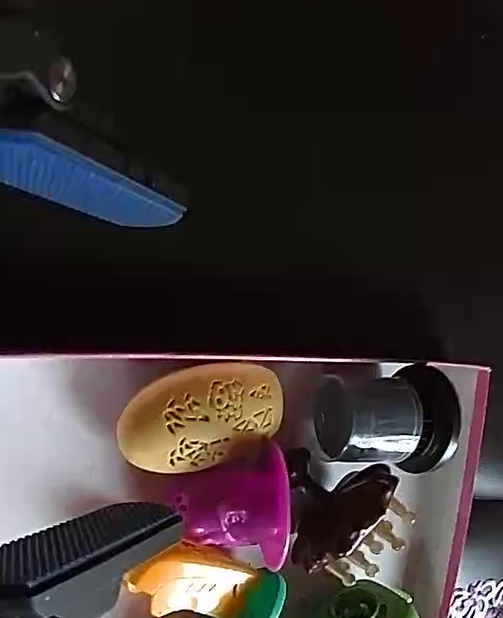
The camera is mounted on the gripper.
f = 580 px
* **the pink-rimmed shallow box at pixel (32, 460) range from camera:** 0.207 m
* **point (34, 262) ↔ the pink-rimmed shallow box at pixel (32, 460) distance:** 0.076 m
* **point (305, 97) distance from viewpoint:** 0.284 m
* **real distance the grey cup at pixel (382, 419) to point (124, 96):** 0.186 m
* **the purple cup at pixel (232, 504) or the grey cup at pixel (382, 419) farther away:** the grey cup
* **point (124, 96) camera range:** 0.229 m
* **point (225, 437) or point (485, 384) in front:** point (225, 437)
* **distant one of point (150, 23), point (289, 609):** point (289, 609)
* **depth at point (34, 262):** 0.213 m
